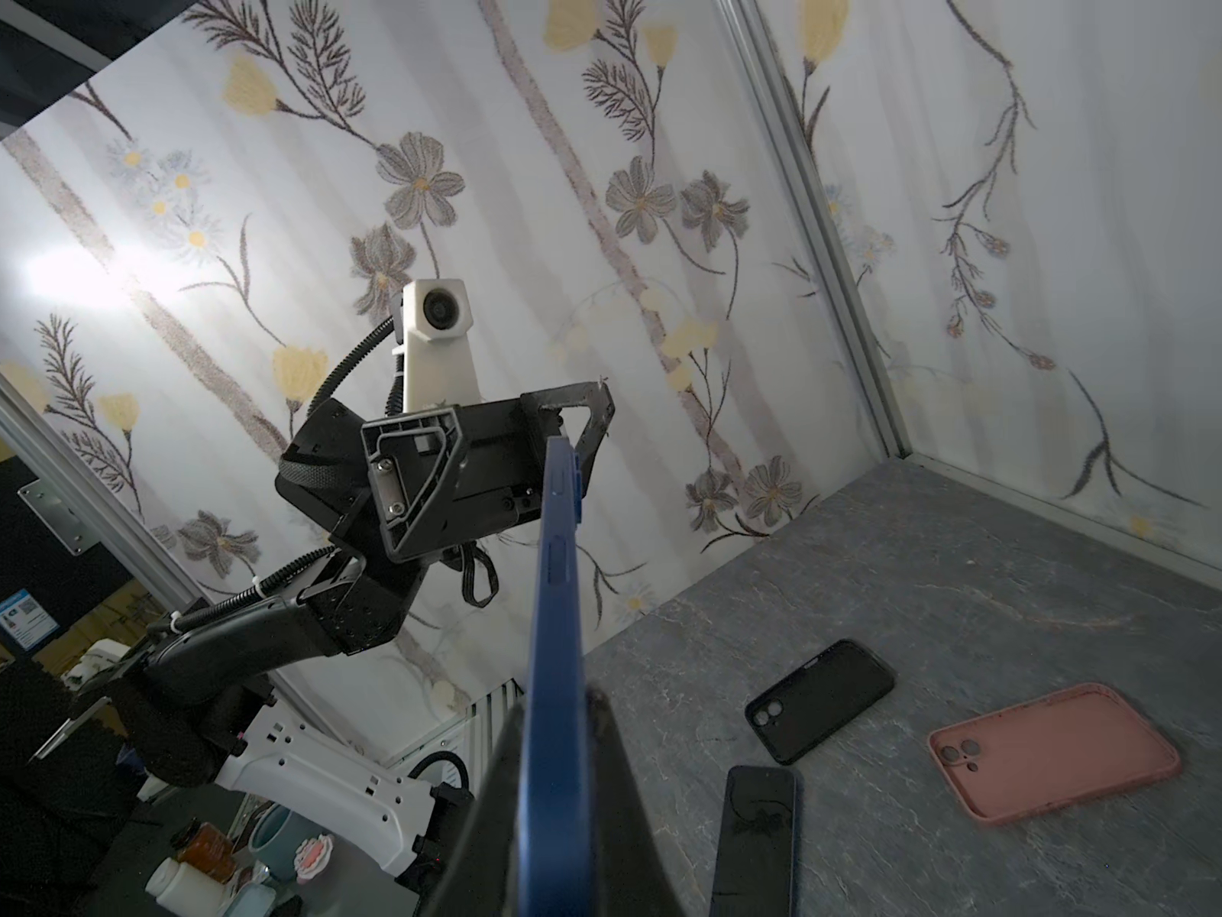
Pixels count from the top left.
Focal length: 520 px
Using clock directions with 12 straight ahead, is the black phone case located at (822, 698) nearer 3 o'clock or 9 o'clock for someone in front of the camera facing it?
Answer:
9 o'clock
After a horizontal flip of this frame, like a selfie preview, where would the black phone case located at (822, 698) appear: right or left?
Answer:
left
